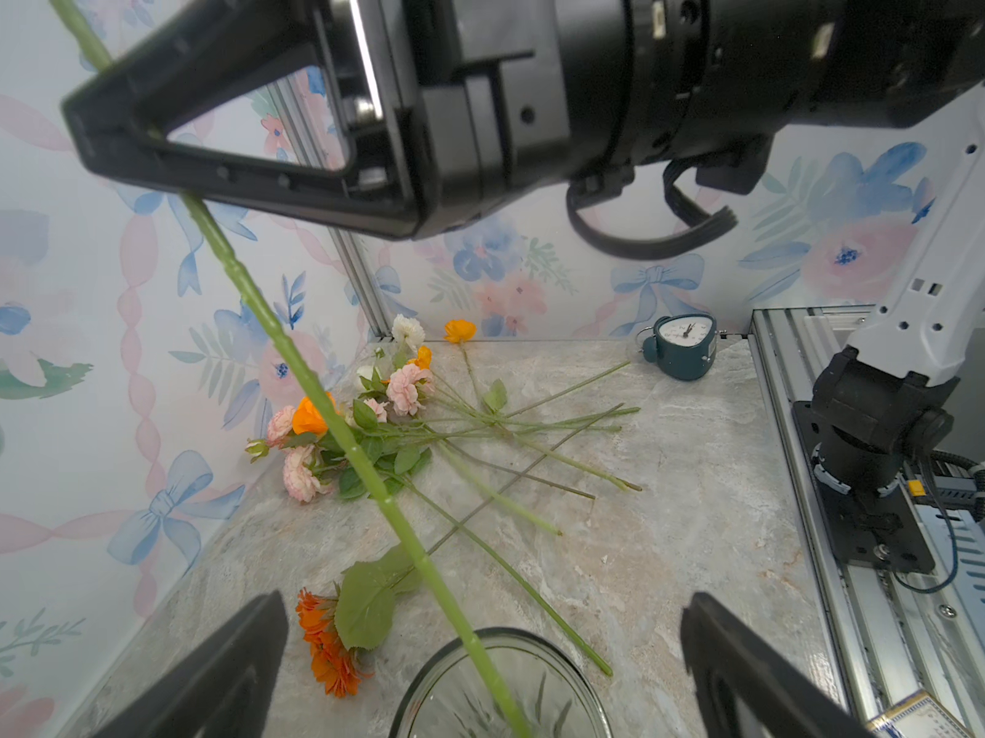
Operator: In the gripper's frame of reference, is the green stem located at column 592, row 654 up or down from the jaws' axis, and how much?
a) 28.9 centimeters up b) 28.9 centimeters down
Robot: b)
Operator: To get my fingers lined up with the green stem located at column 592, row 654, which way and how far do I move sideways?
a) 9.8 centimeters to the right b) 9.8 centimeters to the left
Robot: a)
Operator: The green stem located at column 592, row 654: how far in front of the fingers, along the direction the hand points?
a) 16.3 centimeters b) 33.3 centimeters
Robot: a)
